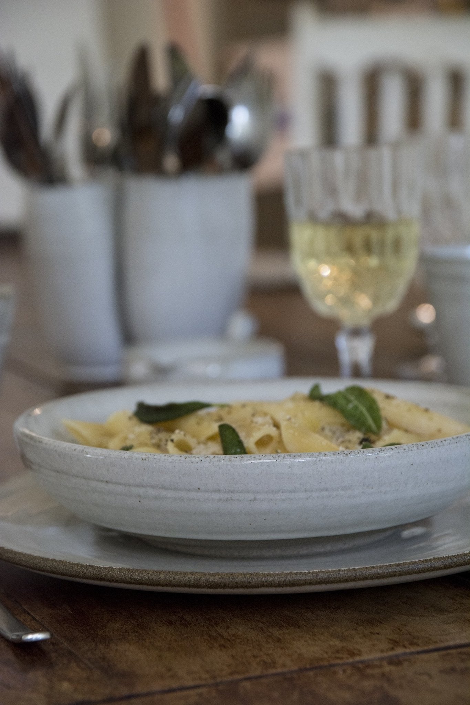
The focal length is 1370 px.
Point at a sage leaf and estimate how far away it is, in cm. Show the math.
Position in the image: (167, 410)
Opposite edges: (134, 415), (213, 404)
Size in the image = √((213 - 134)² + (415 - 404)²) = 80 px
True size ≈ 3.6 cm
Depth = focal length · true size / size in the image = 1370 · 3.6 / 80 = 61.6 cm
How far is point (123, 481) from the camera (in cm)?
54.9
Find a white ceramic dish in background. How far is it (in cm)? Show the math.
Position in the image: (204, 360)
Opposite edges: (124, 363), (283, 357)
Size in the image = √((283 - 124)² + (363 - 357)²) = 159 px
True size ≈ 10.1 cm
Depth = focal length · true size / size in the image = 1370 · 10.1 / 159 = 87.0 cm
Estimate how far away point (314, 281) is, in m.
0.842
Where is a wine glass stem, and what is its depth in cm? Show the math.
Position in the image: (355, 351)
Opposite edges: (354, 328), (356, 373)
Size in the image = √((356 - 354)² + (373 - 328)²) = 45 px
True size ≈ 2.7 cm
Depth = focal length · true size / size in the image = 1370 · 2.7 / 45 = 82.2 cm
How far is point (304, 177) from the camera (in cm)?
83.9
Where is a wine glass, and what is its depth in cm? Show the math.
Position in the image: (355, 235)
Opposite edges: (349, 376), (355, 148)
Size in the image = √((355 - 349)² + (376 - 148)²) = 228 px
True size ≈ 13.9 cm
Depth = focal length · true size / size in the image = 1370 · 13.9 / 228 = 83.5 cm
